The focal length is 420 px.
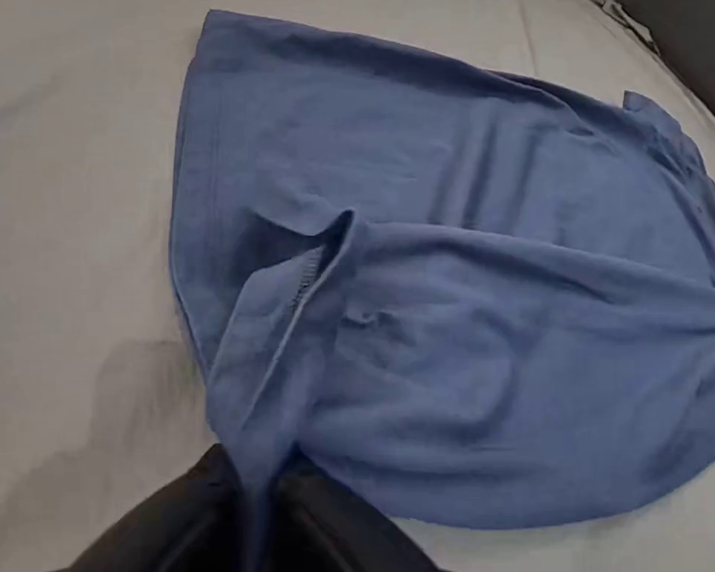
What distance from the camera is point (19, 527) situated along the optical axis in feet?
0.34

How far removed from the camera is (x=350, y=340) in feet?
0.57

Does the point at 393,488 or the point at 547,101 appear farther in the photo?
the point at 547,101

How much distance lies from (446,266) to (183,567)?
17.6 centimetres

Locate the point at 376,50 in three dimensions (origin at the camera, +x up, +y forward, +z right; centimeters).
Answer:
(17.9, 29.4, 2.2)

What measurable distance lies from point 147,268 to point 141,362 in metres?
0.04

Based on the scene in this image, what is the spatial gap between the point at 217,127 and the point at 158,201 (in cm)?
6.5

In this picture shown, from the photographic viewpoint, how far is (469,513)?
0.516 ft

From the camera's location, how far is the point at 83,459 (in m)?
0.12

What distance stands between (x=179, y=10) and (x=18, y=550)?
15.37 inches

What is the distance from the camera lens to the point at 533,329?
0.21 m

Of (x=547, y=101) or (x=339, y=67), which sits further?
(x=547, y=101)

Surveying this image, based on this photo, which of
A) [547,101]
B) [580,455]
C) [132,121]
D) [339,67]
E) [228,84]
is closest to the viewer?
[580,455]

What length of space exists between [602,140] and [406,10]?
9.74 inches

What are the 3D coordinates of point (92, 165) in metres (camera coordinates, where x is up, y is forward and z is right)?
(0.065, 0.186, -0.138)

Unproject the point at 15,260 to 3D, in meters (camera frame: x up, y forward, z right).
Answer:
(0.011, 0.148, -0.155)

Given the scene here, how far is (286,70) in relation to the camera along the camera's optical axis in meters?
0.27

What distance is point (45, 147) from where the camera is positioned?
7.17 inches

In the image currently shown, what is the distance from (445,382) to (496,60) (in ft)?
1.22

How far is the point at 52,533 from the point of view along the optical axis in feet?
0.35

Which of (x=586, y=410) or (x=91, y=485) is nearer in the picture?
(x=91, y=485)

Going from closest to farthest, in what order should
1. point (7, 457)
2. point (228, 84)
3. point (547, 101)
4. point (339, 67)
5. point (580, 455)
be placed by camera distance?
point (7, 457)
point (580, 455)
point (228, 84)
point (339, 67)
point (547, 101)

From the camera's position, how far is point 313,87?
0.27 m
